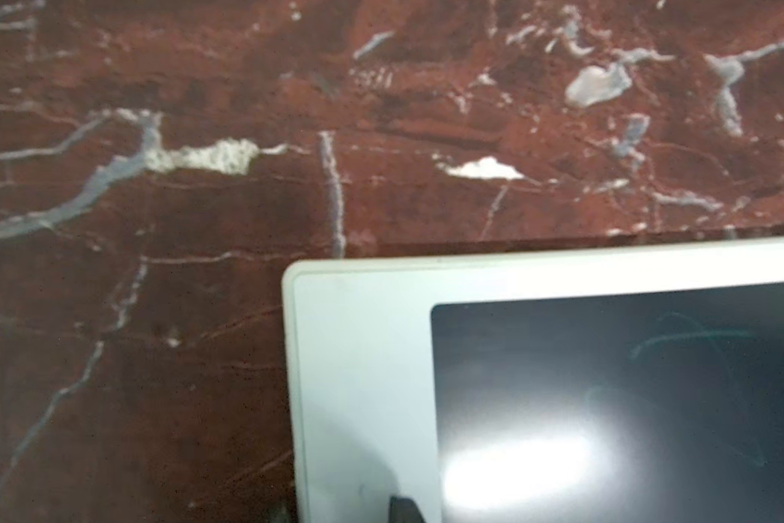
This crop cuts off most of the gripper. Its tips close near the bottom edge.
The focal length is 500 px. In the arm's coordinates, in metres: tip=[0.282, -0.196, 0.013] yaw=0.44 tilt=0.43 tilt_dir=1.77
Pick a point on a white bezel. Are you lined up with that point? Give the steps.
White bezel: pixel (365, 410)
Going straight down, the gripper lands at: (336, 519)
Offset right in the image ~ 0.006 m
Offset up in the image ~ 0.020 m
Image right, in the arm's axes = (cos(yaw), sin(yaw)) = (cos(0.44), sin(0.44)) = (0.905, 0.426)
Image up, in the arm's axes = (-sin(yaw), cos(yaw)) = (-0.426, 0.905)
Move = offset right * image right + offset up * image up = 0.006 * (0.905, 0.426) + 0.020 * (-0.426, 0.905) = (-0.003, 0.021) m
Target = tip + move = (0.282, -0.196) + (-0.003, 0.021) = (0.279, -0.175) m
Distance to move = sqrt((-0.003)**2 + 0.021**2) = 0.021 m
Lined up (within 0.02 m)? 0.021 >= 0.02, so no
